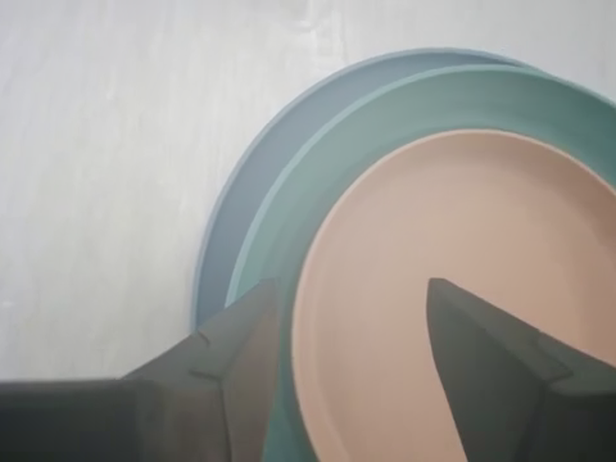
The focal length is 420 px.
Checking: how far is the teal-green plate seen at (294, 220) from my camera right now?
167 millimetres

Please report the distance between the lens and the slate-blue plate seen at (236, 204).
178 millimetres

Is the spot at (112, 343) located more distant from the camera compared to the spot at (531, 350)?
Yes

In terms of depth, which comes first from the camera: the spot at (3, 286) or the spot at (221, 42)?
The spot at (3, 286)

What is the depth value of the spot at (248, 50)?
212 millimetres

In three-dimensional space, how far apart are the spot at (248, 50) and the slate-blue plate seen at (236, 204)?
87 millimetres

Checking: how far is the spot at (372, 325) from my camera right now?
180 millimetres

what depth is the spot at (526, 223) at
206 millimetres

